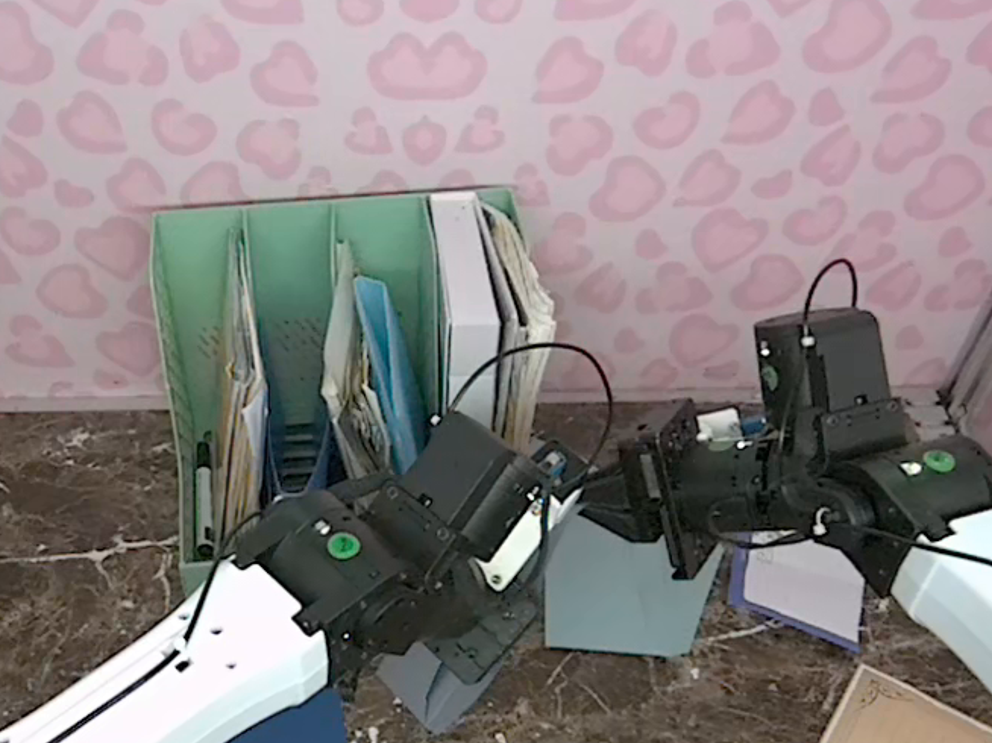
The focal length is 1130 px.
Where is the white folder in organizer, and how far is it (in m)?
(469, 305), 0.934 m
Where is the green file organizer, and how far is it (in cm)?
(317, 341), 90.8 cm
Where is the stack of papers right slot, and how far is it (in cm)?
(528, 363), 94.1 cm
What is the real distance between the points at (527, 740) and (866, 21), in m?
0.675
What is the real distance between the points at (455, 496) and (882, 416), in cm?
24.8
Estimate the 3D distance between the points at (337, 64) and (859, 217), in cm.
53.1
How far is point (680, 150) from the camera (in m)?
1.052
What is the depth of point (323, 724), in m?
0.988
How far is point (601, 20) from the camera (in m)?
0.956
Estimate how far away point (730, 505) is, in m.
0.676
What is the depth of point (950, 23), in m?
0.953
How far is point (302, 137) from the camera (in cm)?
104.3
